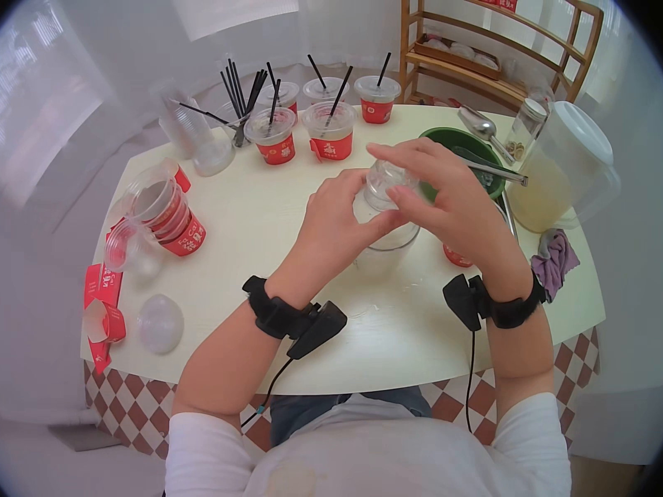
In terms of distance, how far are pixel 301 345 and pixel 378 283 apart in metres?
0.164

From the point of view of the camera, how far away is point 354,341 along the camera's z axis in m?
0.353

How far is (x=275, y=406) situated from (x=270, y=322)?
13.99 inches

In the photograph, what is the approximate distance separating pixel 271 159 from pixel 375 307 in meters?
0.335

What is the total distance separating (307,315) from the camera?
0.788 ft

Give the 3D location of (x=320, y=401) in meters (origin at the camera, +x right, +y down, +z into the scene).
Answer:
(-0.019, 0.305, 0.443)

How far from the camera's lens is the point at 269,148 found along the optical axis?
0.443 m

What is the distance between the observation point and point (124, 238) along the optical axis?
0.370 metres

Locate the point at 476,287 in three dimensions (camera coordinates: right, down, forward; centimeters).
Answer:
(15.4, 3.9, 23.5)

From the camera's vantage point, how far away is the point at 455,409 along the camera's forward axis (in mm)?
853

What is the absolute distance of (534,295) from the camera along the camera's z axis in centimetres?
18.7

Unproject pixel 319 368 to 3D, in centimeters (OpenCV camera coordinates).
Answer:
(-1.5, 17.6, 34.4)

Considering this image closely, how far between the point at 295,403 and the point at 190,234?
0.375 meters

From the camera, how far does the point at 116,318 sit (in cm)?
34.1

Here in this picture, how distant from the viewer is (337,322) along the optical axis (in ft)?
0.809

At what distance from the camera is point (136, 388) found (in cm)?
92.9
